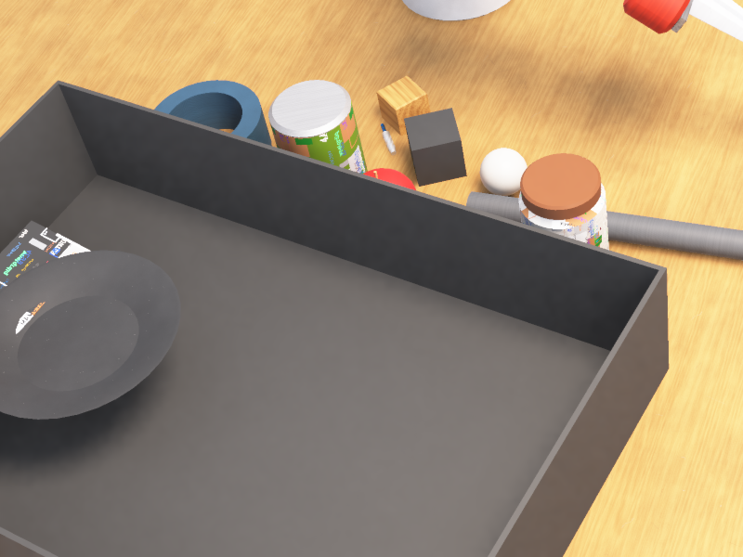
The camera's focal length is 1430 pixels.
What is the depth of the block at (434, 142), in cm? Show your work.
Actual size ~ 6.3 cm
Opposite edges: (428, 113), (443, 181)
Size in the image = sqrt((443 - 428)**2 + (181 - 113)**2) = 70 px
Depth = focal length * actual size / size in the image = 1430 * 6.3 / 70 = 128.7 cm
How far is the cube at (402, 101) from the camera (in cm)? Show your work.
Actual size ~ 4.8 cm
Opposite edges: (383, 119), (420, 87)
Size in the image = sqrt((420 - 383)**2 + (119 - 87)**2) = 49 px
Depth = focal length * actual size / size in the image = 1430 * 4.8 / 49 = 140.1 cm
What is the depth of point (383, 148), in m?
1.361
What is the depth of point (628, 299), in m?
1.090
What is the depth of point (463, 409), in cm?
113.6
